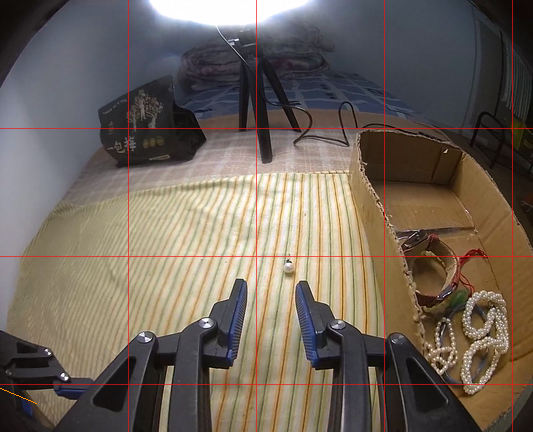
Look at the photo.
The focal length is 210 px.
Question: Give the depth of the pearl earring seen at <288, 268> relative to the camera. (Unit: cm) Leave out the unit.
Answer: 15.6

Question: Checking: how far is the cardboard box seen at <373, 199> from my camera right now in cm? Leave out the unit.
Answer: 11.6

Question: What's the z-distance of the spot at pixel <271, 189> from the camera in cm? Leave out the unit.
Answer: 22.2

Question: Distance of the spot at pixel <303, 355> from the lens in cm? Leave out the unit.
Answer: 11.8

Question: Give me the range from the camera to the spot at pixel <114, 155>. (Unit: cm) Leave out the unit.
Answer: 32.3

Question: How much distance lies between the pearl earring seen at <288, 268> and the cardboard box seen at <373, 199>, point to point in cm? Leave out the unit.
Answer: 8.1

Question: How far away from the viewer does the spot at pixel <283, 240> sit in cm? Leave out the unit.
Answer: 18.0

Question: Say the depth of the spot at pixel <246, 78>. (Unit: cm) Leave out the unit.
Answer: 25.3

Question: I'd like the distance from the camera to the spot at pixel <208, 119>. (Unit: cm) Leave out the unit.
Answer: 42.8

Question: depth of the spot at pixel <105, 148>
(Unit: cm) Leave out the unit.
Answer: 31.4

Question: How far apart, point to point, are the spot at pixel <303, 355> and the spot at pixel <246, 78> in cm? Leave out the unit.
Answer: 35.4

